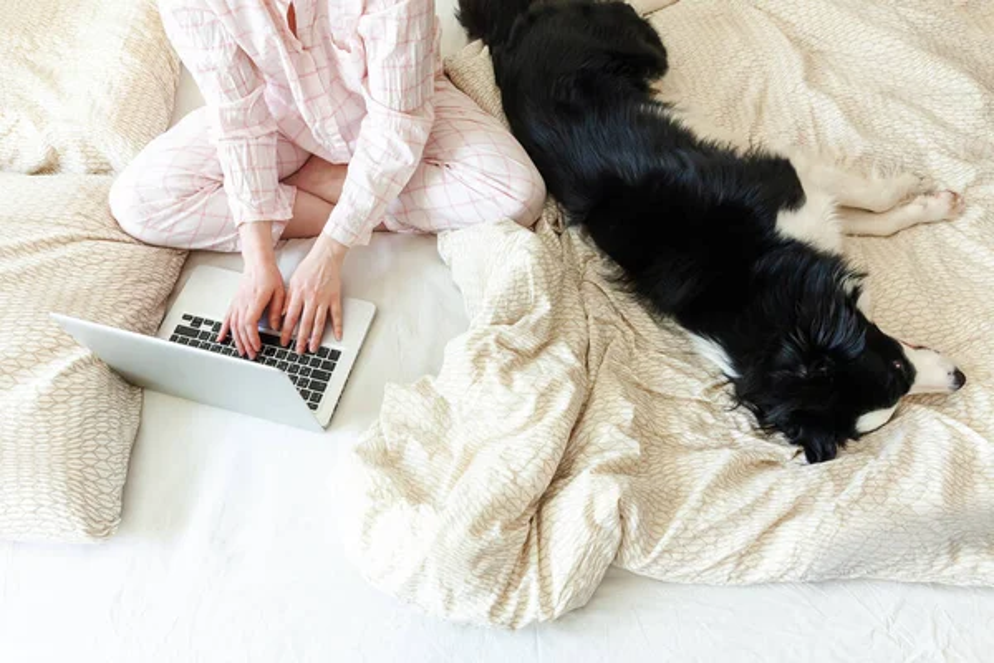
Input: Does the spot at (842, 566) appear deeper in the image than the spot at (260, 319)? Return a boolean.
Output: False
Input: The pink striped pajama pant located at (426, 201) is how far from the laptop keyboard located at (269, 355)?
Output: 29 centimeters
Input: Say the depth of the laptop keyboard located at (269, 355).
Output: 121 centimeters
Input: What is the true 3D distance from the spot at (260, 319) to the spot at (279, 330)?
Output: 3 centimeters
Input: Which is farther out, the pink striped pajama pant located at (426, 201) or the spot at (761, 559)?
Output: The pink striped pajama pant located at (426, 201)
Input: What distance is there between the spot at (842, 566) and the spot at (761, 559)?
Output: 9 centimeters
